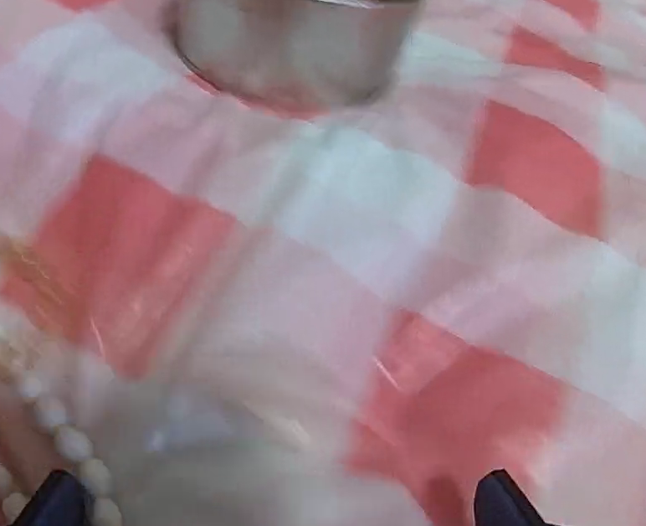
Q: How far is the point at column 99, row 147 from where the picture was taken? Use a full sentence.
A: In camera coordinates, the point at column 99, row 147 has a depth of 15.1 cm.
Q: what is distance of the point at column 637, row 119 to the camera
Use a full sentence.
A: Seen from the camera, the point at column 637, row 119 lies at a depth of 22.4 cm.
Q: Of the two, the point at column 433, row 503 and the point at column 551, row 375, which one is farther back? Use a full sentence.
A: When the point at column 433, row 503 and the point at column 551, row 375 are compared by camera distance, the farther is the point at column 551, row 375.
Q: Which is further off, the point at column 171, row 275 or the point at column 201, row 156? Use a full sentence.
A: Comparing how far the point at column 171, row 275 and the point at column 201, row 156 are from the camera, the farther is the point at column 201, row 156.
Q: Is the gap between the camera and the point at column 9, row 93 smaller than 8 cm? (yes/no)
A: no
